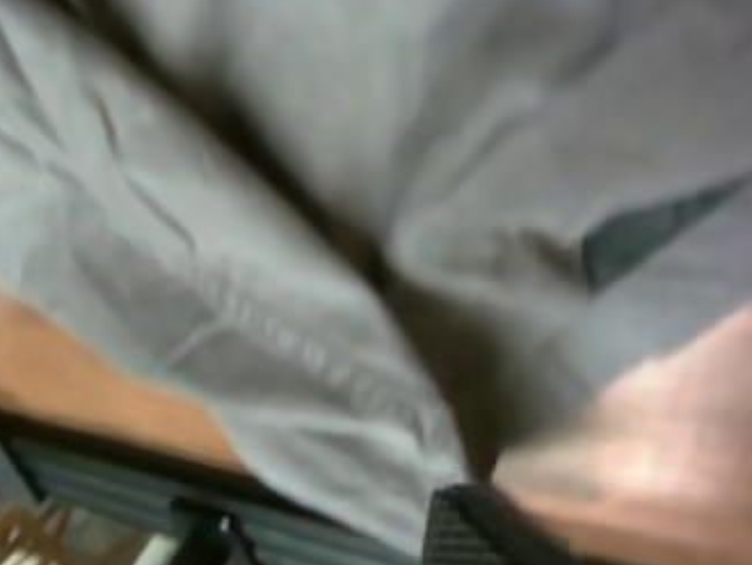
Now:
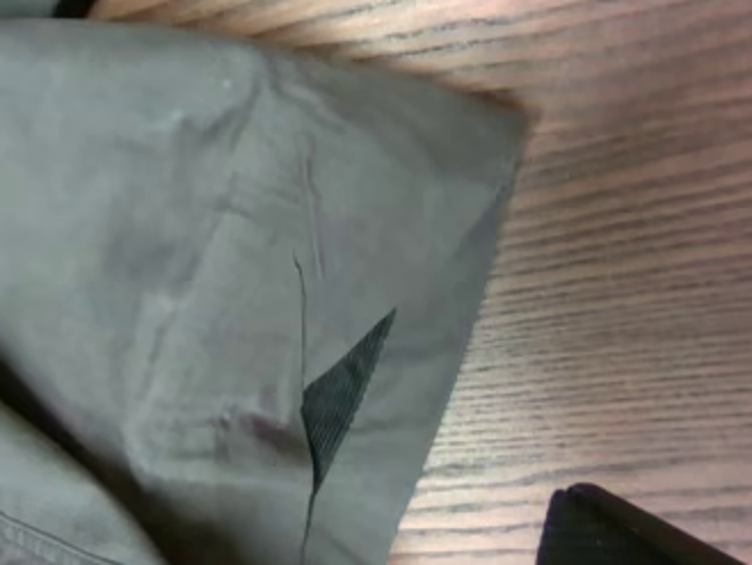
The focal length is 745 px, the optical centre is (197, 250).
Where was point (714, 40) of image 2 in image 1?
out of view
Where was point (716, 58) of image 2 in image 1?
out of view
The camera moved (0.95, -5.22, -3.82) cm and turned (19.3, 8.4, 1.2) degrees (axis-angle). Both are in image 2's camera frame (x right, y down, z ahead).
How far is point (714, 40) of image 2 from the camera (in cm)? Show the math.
Match in image 1: out of view, so can't triangulate
Depth by eye ≈ 16.8 cm
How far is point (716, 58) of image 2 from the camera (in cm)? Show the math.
Match in image 1: out of view, so can't triangulate
Depth by eye ≈ 16.9 cm
